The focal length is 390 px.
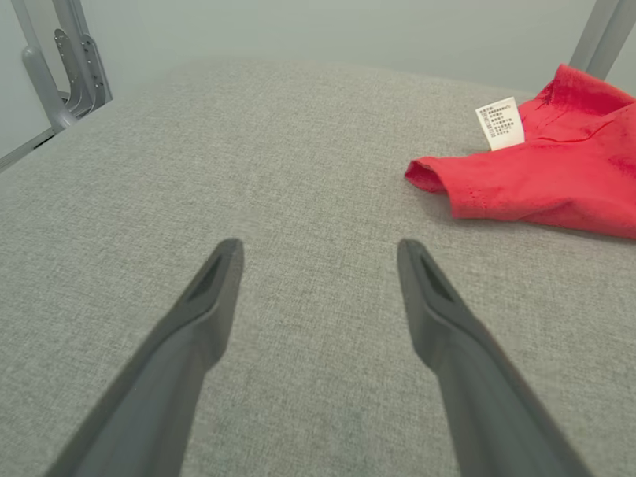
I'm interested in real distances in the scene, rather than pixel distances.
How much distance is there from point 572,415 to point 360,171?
0.565 feet

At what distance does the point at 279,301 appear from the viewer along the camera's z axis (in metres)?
0.187

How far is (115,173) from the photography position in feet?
0.833

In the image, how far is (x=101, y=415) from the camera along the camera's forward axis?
6.0 cm

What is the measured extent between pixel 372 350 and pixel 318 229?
76 mm

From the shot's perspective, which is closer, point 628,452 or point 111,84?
point 628,452

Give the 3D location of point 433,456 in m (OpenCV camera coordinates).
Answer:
(0.044, 0.082, 0.147)

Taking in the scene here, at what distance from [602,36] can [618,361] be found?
0.660 m

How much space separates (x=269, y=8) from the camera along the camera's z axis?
686mm

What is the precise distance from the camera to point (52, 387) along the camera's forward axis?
157 mm

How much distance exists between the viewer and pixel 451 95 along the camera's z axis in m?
0.361

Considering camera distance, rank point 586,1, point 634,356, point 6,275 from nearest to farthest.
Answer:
point 634,356, point 6,275, point 586,1

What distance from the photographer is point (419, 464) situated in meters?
0.145

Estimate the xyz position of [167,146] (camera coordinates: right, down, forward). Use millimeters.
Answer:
(-111, -68, 279)

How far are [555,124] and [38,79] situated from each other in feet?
2.865

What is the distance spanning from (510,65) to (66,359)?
29.48 inches

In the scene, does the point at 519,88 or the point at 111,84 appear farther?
the point at 111,84

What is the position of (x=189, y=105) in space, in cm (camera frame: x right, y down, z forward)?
(-11.2, -11.6, 33.0)

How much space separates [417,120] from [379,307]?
7.47 inches

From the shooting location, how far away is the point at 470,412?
0.224ft

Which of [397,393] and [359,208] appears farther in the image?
[359,208]

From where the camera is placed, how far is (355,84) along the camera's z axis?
1.209 feet

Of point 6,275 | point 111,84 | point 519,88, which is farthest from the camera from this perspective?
point 111,84
